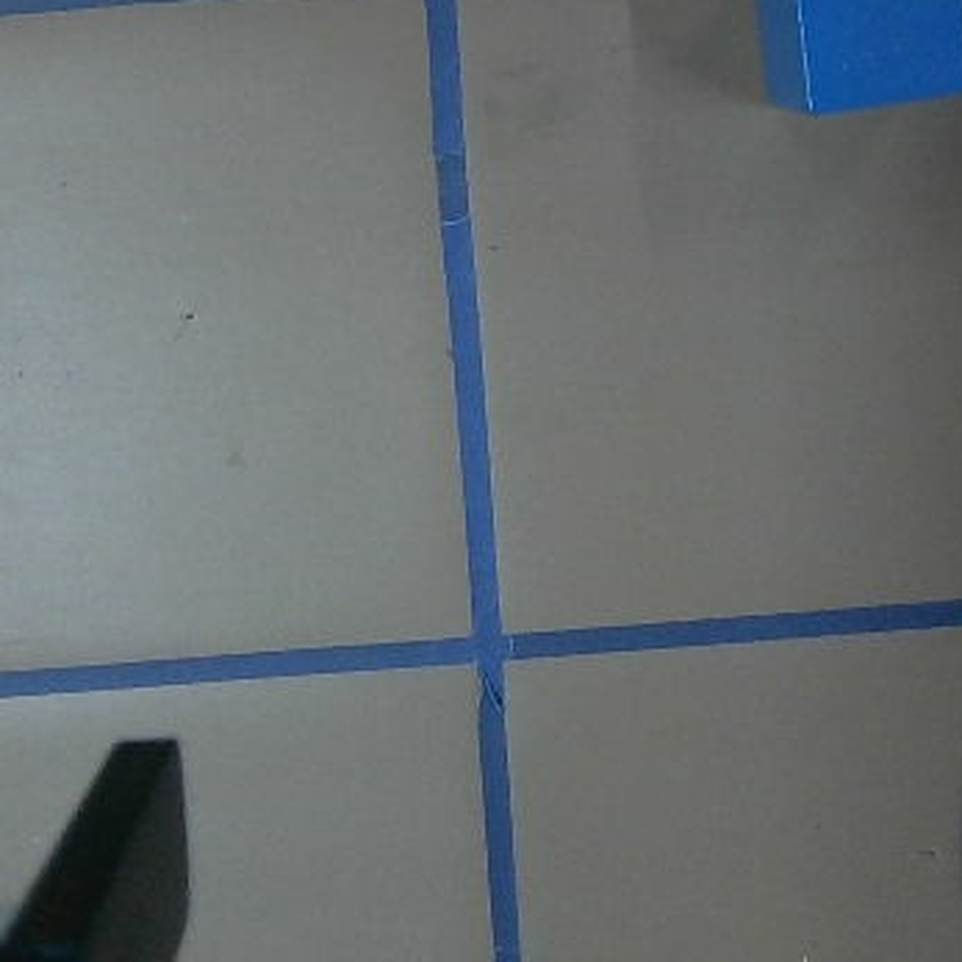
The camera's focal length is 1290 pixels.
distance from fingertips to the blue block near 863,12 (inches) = 10.8
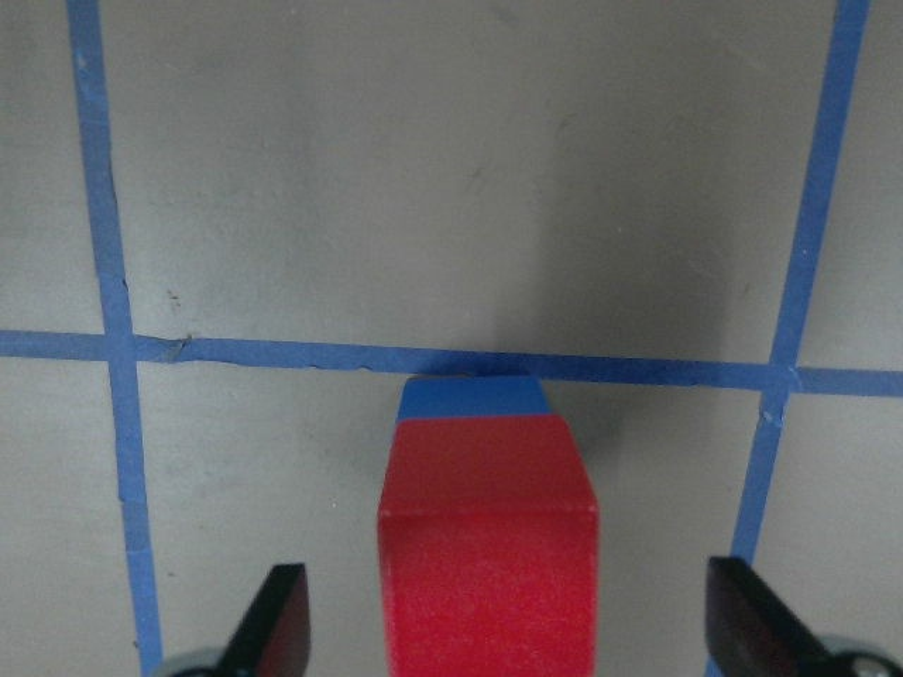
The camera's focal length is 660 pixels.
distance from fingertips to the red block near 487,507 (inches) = 1.0
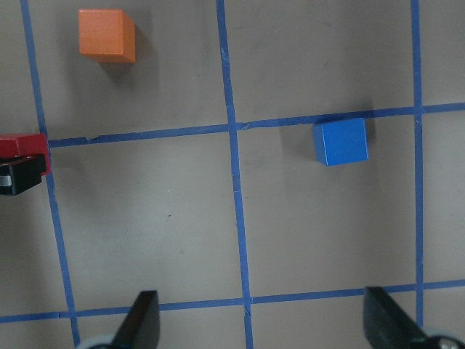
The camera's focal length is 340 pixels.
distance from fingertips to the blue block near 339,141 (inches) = 10.7
